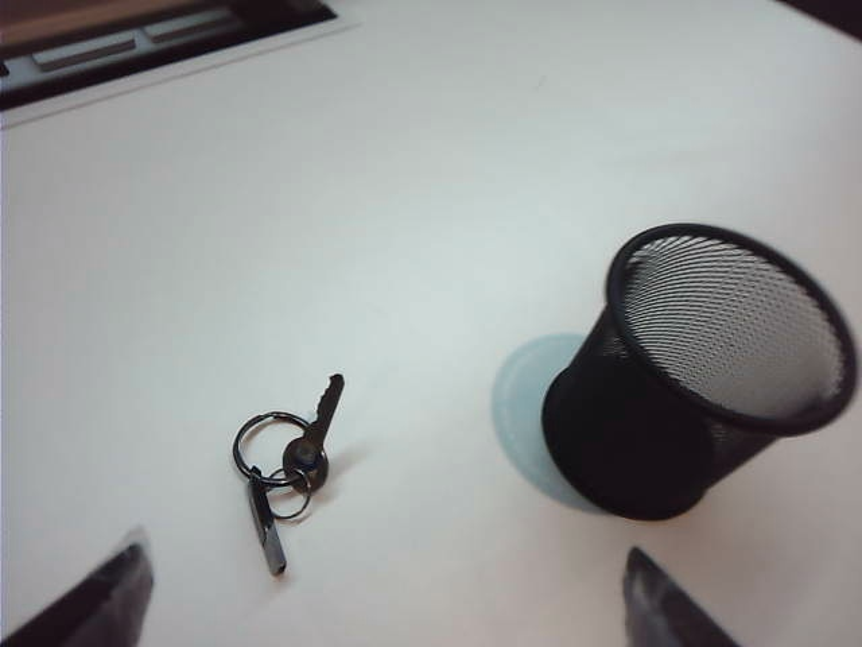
The approach-axis offset between the TCP and the keys near (286, 469) is 13 cm.
The fingertips would draw even with the black basket near (701, 371) after a forward move of 17 cm.
The side-to-side move that centers the gripper on the keys near (286, 469) is 6 cm left.
